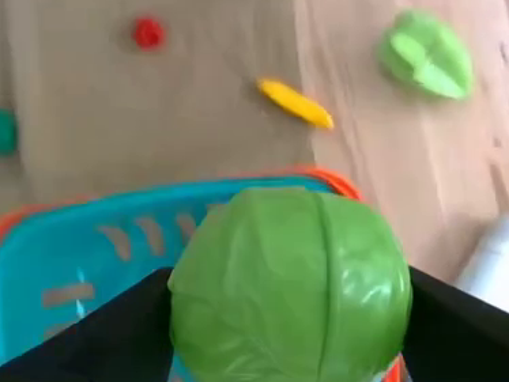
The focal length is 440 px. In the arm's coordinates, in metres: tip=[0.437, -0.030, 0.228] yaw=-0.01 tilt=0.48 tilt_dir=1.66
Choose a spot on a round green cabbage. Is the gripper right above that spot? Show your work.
Round green cabbage: at (290, 302)
Spot straight below the gripper: (291, 285)
Gap right in the image ≈ -0.001 m
Gap up in the image ≈ -0.001 m
Image right, in the arm's axes = (cos(yaw), sin(yaw)) = (cos(-0.01), sin(-0.01)) = (1.000, -0.010)
Image up, in the arm's axes = (-sin(yaw), cos(yaw)) = (0.010, 1.000)
Move = gap right * image right + gap up * image up = -0.001 * (1.000, -0.010) + (-0.001) * (0.010, 1.000) = (-0.001, -0.001) m
New position = tip + move = (0.437, -0.030) + (-0.001, -0.001) = (0.436, -0.031) m
Length of the move = sqrt((-0.001)^2 + (-0.001)^2) = 0.001 m
Lined up (within 0.02 m)? 0.001 < 0.02, so yes
